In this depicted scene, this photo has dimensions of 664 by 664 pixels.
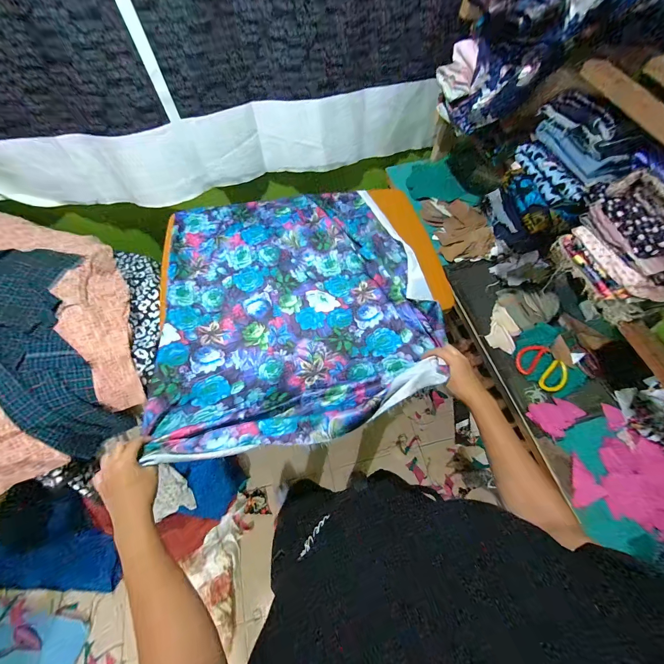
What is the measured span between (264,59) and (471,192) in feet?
2.625

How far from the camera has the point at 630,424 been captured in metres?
0.720

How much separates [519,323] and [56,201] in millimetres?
1585

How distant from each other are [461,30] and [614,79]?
0.490 meters

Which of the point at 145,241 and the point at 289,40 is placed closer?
the point at 289,40

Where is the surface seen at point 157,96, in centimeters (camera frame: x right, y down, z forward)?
(-48.1, -65.0, 78.8)

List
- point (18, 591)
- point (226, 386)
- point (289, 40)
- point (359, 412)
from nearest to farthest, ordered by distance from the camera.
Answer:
point (359, 412), point (226, 386), point (289, 40), point (18, 591)

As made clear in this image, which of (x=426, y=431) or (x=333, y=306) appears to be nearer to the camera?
(x=333, y=306)

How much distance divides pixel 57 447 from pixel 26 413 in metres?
0.114

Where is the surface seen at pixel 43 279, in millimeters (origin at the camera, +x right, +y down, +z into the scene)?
(-757, -138, 748)

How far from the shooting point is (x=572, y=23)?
0.496 metres

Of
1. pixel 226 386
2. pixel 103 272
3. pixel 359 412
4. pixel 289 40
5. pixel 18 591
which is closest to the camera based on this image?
pixel 359 412

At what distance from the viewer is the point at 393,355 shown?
0.606 metres

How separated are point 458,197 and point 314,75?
2.073 feet

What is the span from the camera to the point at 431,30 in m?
0.807

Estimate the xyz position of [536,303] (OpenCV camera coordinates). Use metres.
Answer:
(0.581, -0.080, 0.813)

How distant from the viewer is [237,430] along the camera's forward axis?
1.636ft

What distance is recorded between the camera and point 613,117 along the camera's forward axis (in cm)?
53.5

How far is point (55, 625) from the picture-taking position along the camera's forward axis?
100.0 cm

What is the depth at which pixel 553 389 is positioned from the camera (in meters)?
0.739

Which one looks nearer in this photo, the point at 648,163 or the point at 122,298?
the point at 648,163

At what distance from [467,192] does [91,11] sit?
1.141m

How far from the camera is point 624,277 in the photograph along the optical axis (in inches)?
21.05
